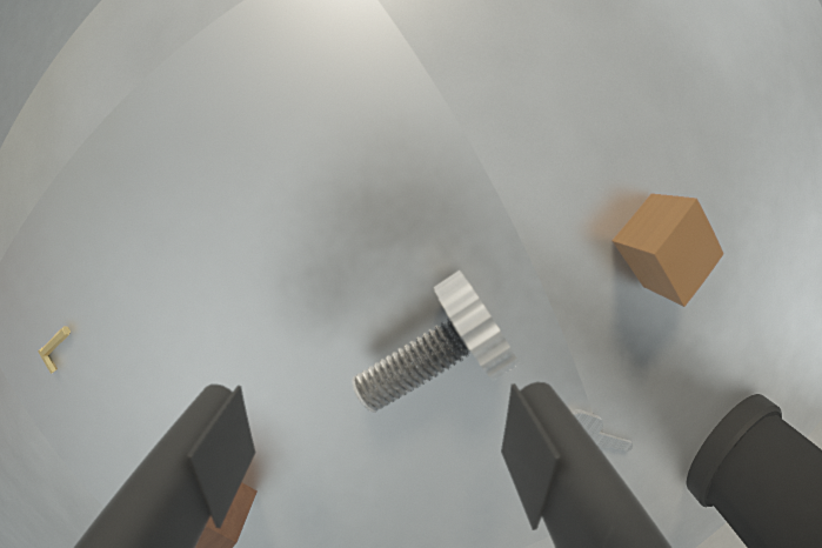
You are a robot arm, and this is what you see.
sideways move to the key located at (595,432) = 4.2 inches right
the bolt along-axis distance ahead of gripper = 1.1 inches
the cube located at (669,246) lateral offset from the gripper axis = 4.1 inches right
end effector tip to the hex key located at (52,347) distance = 7.7 inches
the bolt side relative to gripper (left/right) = Right
